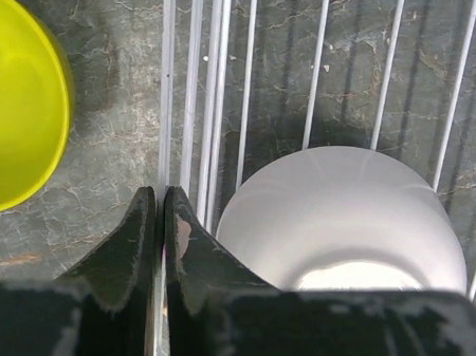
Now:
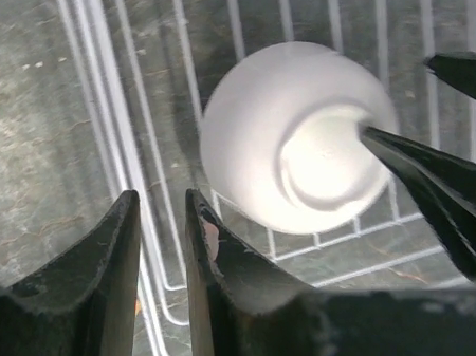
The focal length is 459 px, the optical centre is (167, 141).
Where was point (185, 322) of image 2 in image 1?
out of view
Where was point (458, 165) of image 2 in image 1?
moved
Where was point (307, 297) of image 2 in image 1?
on the gripper
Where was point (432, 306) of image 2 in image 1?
on the gripper
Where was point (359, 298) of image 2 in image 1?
on the gripper
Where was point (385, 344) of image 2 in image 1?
on the gripper
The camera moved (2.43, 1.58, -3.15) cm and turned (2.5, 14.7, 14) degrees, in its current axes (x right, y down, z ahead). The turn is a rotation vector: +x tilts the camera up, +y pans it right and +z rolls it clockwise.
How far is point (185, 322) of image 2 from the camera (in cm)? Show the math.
In image 1: out of view, so can't triangulate
Estimated depth ≈ 32.6 cm
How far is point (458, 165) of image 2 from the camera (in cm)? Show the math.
In image 1: it moved, so can't triangulate
Estimated depth ≈ 17.2 cm
